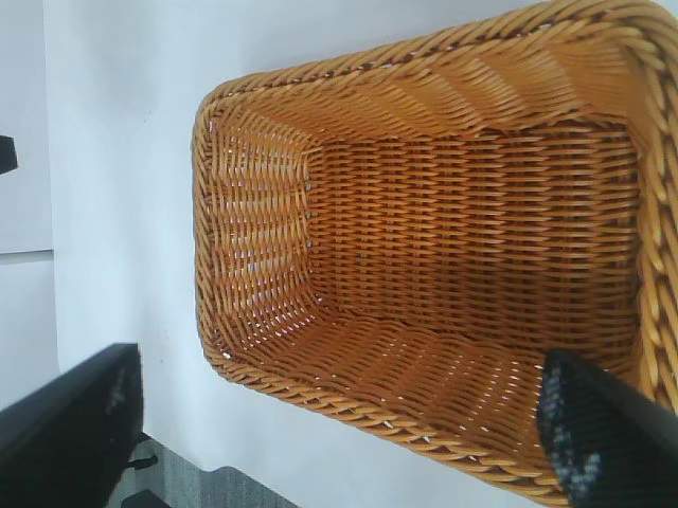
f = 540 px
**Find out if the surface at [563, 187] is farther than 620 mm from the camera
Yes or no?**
no

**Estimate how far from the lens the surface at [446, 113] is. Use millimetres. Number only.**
285

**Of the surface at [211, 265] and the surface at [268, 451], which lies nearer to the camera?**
surface at [211, 265]

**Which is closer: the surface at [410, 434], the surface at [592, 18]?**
surface at [592, 18]

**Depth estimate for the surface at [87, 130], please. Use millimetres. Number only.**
613

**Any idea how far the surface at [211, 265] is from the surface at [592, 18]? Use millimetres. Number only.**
257

